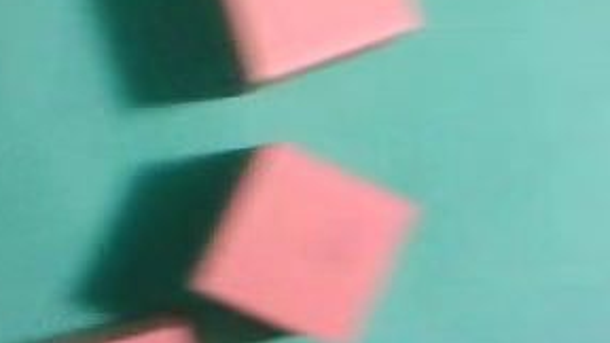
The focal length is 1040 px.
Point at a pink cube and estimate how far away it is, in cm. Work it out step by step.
Pixel: (303, 246)
Opposite edges: (227, 211), (383, 283)
Apparent size = √((383 - 227)² + (283 - 211)²) = 172 px
Physical size ≈ 3.3 cm
Depth = focal length · physical size / apparent size = 1040 · 3.3 / 172 = 20.0 cm
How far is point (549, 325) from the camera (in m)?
0.240
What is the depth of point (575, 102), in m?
0.237
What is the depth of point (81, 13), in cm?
21.6
